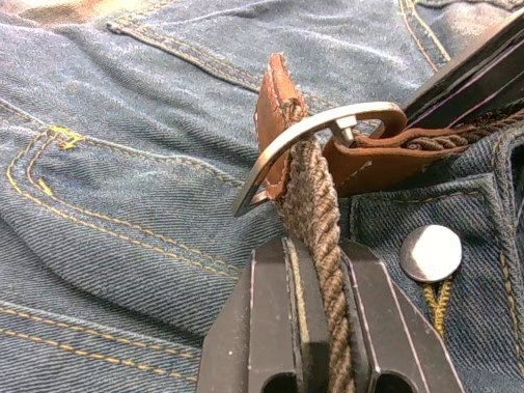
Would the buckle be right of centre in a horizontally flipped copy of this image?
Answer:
no
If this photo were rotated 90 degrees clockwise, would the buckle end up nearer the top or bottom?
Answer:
bottom
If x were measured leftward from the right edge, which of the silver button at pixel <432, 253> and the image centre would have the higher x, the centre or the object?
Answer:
the centre
